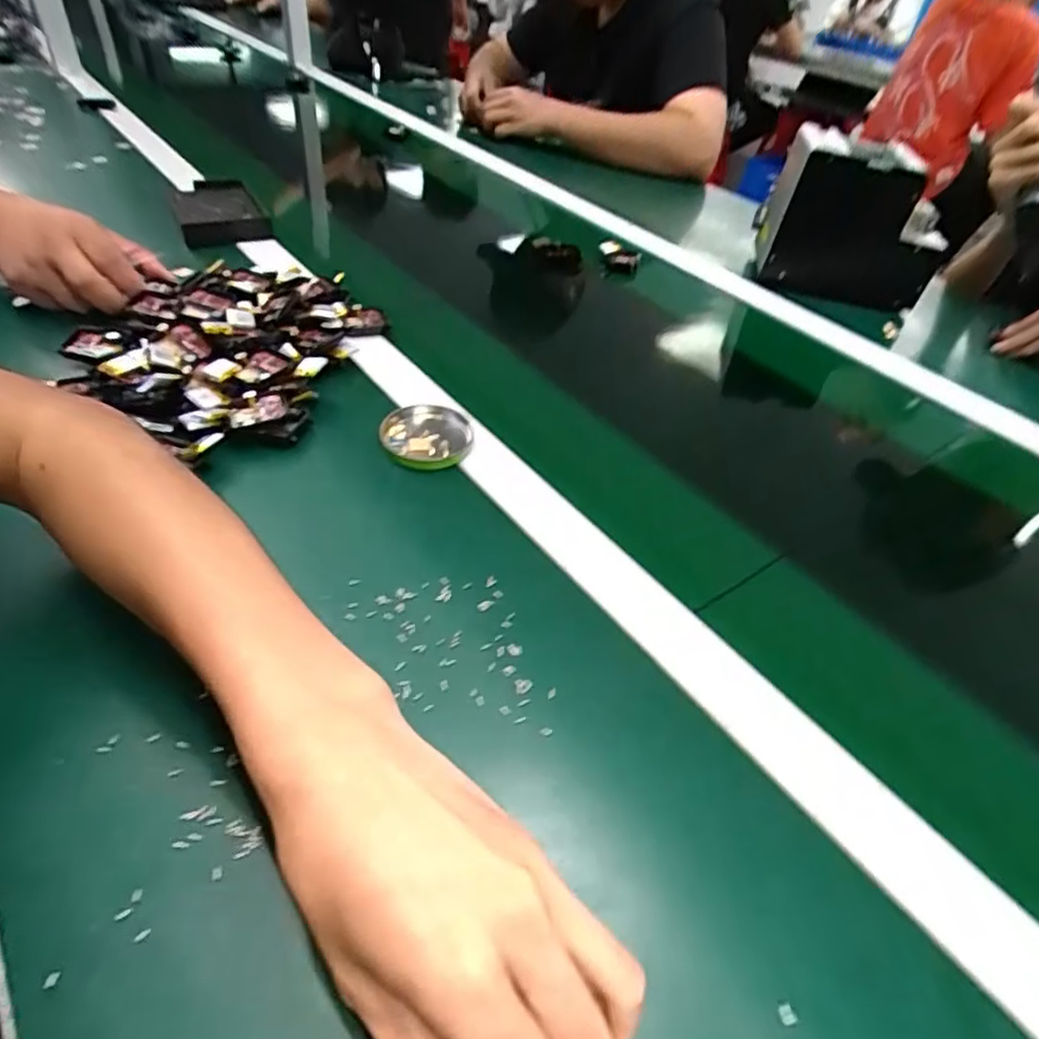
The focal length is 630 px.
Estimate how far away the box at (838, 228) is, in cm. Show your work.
Edges: (766, 201), (947, 245)
Actual span ≈ 21.5 cm
Span in pixels = √((947 − 766)² + (245 − 201)²) = 186 px
Distance = focal length × actual span ÷ span in pixels = 630 × 21.5 ÷ 186 = 72.8 cm
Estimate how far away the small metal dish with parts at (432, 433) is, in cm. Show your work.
Edges: (378, 437), (473, 437)
Actual span ≈ 6.9 cm
Span in pixels = 473 − 378 = 95 px
Distance = focal length × actual span ÷ span in pixels = 630 × 6.9 ÷ 95 = 45.8 cm
